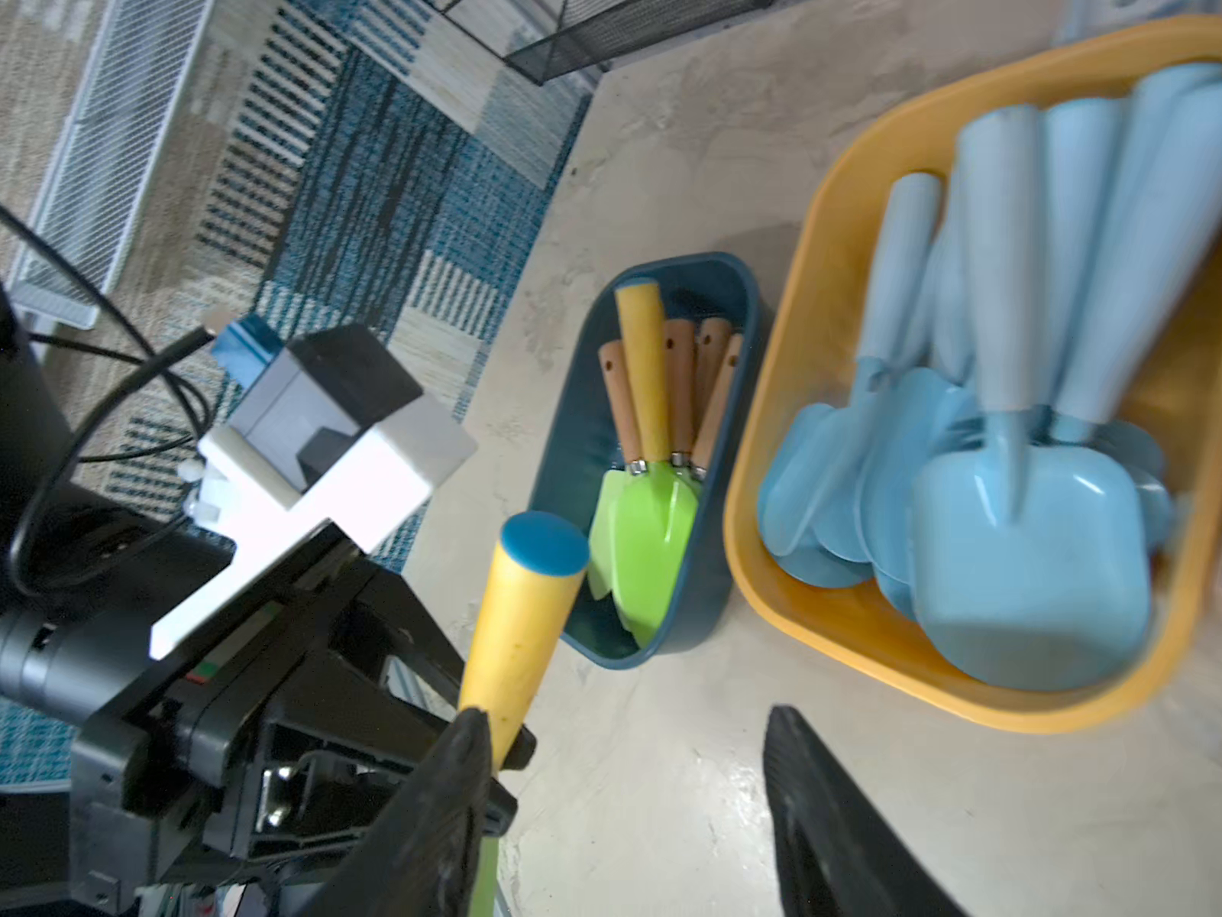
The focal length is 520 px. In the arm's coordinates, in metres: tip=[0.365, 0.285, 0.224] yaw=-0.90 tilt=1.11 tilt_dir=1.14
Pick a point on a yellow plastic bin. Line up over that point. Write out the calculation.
Yellow plastic bin: pixel (1191, 390)
Spot straight below the gripper: (934, 740)
Offset right in the image ≈ 0.122 m
Offset up in the image ≈ 0.115 m
Image right, in the arm's axes = (cos(yaw), sin(yaw)) = (cos(-0.90), sin(-0.90)) = (0.622, -0.783)
Image up, in the arm's axes = (-sin(yaw), cos(yaw)) = (0.783, 0.622)
Move = offset right * image right + offset up * image up = 0.122 * (0.622, -0.783) + 0.115 * (0.783, 0.622) = (0.166, -0.024) m
Target = tip + move = (0.365, 0.285) + (0.166, -0.024) = (0.531, 0.261) m
Distance to move = sqrt(0.166^2 + (-0.024)^2) = 0.168 m
Already lined up (within 0.02 m)? 0.168 >= 0.02, so no
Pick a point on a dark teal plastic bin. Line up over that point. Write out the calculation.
Dark teal plastic bin: pixel (706, 284)
Spot straight below the gripper: (934, 740)
Offset right in the image ≈ -0.067 m
Offset up in the image ≈ 0.257 m
Image right, in the arm's axes = (cos(yaw), sin(yaw)) = (cos(-0.90), sin(-0.90)) = (0.622, -0.783)
Image up, in the arm's axes = (-sin(yaw), cos(yaw)) = (0.783, 0.622)
Move = offset right * image right + offset up * image up = -0.067 * (0.622, -0.783) + 0.257 * (0.783, 0.622) = (0.160, 0.212) m
Target = tip + move = (0.365, 0.285) + (0.160, 0.212) = (0.525, 0.497) m
Distance to move = sqrt(0.160^2 + 0.212^2) = 0.266 m
Already lined up (within 0.02 m)? 0.266 >= 0.02, so no
